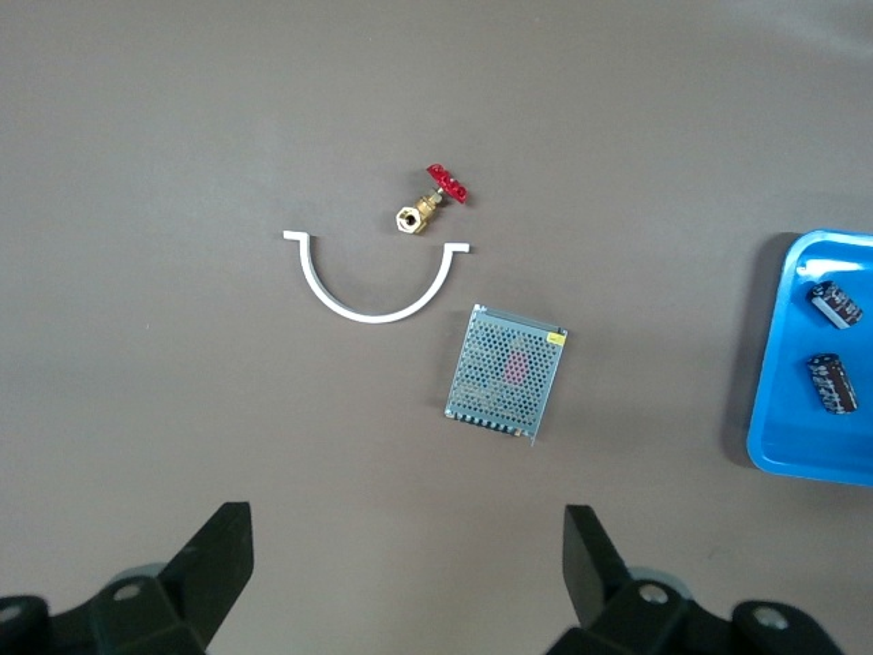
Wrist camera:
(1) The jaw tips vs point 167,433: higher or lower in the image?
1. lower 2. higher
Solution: 1.
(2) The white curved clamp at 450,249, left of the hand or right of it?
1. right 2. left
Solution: 1.
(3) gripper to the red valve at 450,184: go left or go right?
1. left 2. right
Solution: 2.
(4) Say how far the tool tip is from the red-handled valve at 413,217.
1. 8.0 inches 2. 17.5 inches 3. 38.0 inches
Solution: 2.
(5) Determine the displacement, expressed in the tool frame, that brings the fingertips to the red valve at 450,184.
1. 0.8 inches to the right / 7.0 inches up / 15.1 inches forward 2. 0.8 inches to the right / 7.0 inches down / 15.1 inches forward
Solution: 1.
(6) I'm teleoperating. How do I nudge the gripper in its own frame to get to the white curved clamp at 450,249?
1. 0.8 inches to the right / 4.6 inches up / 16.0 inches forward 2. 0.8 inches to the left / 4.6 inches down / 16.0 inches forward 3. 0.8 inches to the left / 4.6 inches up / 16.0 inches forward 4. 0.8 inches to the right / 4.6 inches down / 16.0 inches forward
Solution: 1.
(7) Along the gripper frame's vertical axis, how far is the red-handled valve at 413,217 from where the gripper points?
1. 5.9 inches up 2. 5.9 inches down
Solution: 1.
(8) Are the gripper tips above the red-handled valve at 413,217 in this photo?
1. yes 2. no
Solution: 2.
